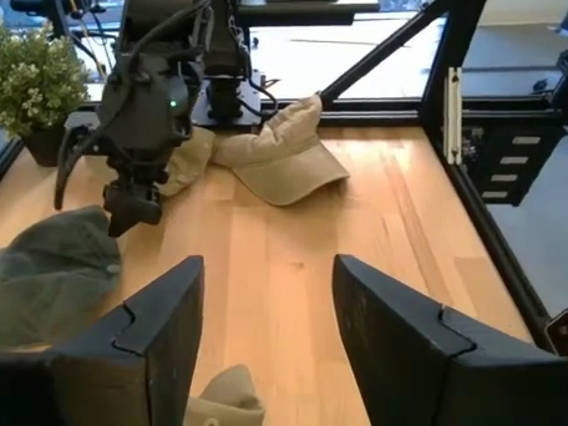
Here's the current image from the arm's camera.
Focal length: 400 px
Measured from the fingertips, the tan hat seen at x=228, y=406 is 14.2 centimetres away.
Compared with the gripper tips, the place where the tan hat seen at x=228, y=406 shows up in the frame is lower.
